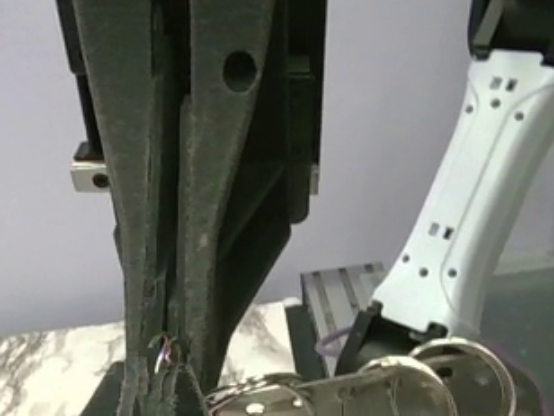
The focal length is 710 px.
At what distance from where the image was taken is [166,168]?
16.7cm

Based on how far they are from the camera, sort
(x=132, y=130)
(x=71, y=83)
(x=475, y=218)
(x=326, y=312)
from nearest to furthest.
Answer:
1. (x=132, y=130)
2. (x=475, y=218)
3. (x=71, y=83)
4. (x=326, y=312)

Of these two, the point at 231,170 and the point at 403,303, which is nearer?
the point at 231,170

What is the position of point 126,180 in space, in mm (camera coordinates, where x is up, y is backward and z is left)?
(6, -166, 36)

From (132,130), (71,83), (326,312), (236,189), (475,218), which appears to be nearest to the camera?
(132,130)

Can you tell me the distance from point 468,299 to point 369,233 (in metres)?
0.336

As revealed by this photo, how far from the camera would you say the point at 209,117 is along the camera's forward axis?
0.545 ft

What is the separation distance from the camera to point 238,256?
198mm

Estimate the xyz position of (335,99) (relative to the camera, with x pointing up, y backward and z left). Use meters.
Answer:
(0.105, -0.726, -0.056)

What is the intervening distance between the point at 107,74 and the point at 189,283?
0.176ft

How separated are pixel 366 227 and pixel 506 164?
1.090ft

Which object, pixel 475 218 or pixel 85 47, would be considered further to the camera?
pixel 475 218

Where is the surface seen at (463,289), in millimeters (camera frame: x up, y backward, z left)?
(-52, -464, -118)

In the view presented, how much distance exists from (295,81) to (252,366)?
20.69 inches

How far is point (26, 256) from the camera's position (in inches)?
30.10

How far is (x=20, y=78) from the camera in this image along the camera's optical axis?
0.681 m

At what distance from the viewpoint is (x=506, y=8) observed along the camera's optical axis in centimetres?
49.6

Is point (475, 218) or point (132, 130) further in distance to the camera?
point (475, 218)

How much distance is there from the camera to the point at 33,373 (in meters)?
0.701

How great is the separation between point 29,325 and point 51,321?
0.088 ft

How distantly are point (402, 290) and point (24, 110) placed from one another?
426 millimetres

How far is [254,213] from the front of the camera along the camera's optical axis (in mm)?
199

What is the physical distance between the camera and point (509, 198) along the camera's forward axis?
475 millimetres
